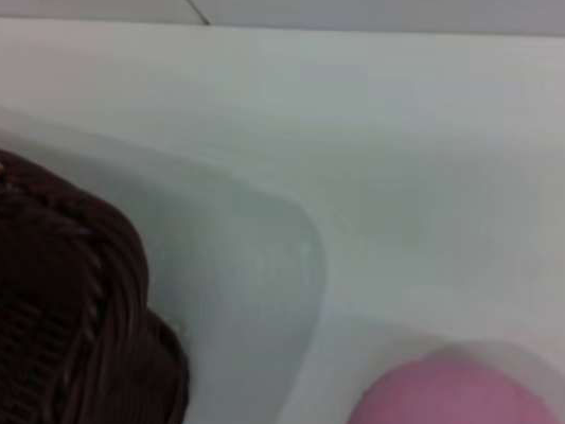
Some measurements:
From the viewpoint of this photo, the spot at 523,352 is 20.4 cm away.
Comparing how far the spot at 246,337 and the spot at 95,189 are from the camera, the farther is the spot at 95,189.
Between the spot at 539,311 and the spot at 218,261, the one that lies farther from the camera is the spot at 218,261.
The spot at 453,330 is at a depth of 21.6 cm.
The spot at 491,14 lies at roughly 22.6 cm from the camera.
The distance separating the spot at 246,337 and the spot at 539,311 is roughly 10.6 cm.
